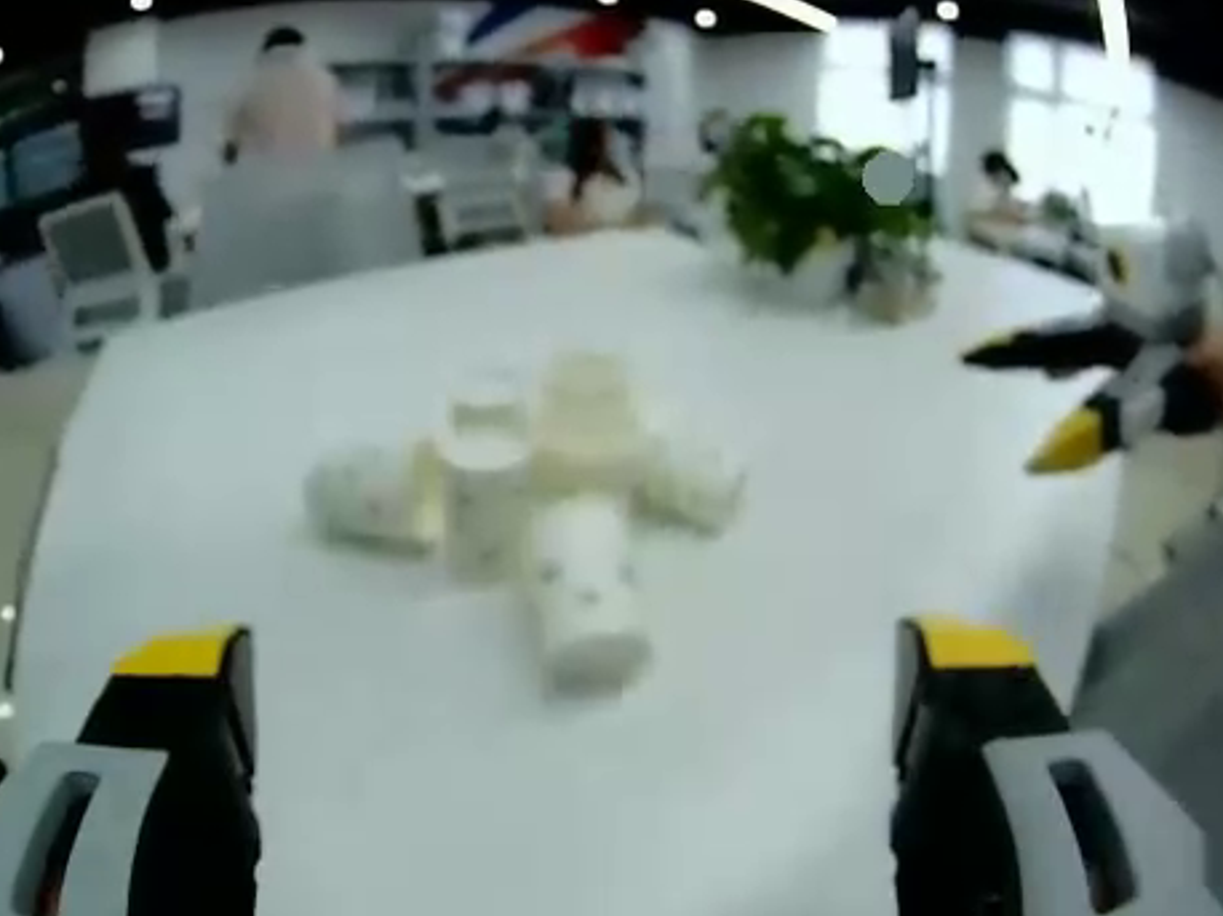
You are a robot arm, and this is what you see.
[INFO] the white paper cup at 591,628 grip opening (centimetres): 5.1
[INFO] direct distance the potted plant at 794,198–the white paper cup at 591,628 (centimetres): 72.0
